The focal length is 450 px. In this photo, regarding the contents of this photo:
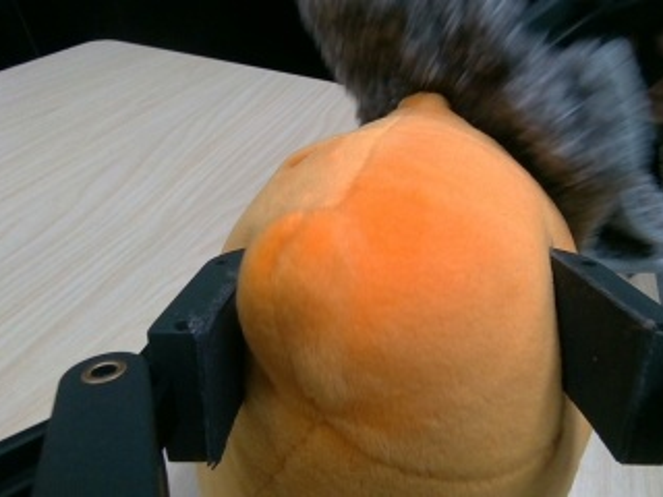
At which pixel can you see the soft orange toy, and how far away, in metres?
(400, 311), 0.066 metres

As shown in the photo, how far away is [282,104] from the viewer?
423 millimetres

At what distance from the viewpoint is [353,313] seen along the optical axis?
0.219ft

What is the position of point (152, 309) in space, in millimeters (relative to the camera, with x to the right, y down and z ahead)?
(-91, 31, 235)

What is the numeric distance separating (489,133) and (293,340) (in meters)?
0.090

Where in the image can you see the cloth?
(523, 94)

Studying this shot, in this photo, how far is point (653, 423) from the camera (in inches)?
2.60

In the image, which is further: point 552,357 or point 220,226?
point 220,226

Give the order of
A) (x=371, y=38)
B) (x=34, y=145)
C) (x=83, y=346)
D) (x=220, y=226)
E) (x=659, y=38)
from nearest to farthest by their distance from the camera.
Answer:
(x=371, y=38) < (x=659, y=38) < (x=83, y=346) < (x=220, y=226) < (x=34, y=145)

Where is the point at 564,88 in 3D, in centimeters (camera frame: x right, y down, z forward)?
(6.3, -4.3, 11.7)

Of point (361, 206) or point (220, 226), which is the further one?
point (220, 226)

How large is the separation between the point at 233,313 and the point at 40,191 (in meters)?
0.296

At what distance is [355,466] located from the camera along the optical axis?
7.0 cm

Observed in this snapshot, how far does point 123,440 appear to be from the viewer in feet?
0.173

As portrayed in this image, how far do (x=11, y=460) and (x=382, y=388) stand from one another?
5.0 cm

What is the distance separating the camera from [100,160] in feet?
1.127

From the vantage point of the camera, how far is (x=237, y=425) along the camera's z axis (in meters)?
0.083

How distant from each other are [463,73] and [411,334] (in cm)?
8.6

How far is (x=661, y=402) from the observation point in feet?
0.214
